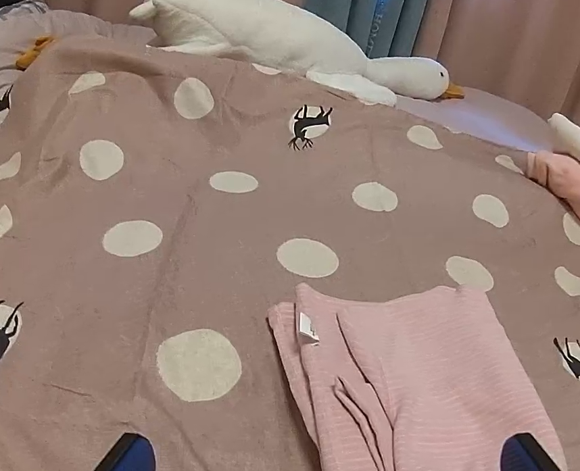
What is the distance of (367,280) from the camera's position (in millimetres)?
434

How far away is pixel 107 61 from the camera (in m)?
0.614

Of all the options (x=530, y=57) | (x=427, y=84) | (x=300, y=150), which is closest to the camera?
(x=300, y=150)

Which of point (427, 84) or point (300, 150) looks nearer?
point (300, 150)

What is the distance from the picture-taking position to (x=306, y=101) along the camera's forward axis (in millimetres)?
706

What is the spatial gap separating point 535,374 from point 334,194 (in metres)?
0.359

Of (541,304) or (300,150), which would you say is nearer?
(541,304)

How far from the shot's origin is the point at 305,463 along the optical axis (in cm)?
24.0

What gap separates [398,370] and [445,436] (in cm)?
6.7

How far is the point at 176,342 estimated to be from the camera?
31.6cm

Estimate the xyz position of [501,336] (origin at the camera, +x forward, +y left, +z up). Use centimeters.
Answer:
(33.8, -19.4, -8.7)

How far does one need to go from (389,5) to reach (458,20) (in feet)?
0.789

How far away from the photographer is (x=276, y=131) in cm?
66.8

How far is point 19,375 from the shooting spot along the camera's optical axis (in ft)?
0.851

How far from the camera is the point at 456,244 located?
1.762 feet

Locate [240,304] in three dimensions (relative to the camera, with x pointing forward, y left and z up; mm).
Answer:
(366, 44, -61)

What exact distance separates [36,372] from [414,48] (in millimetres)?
1407
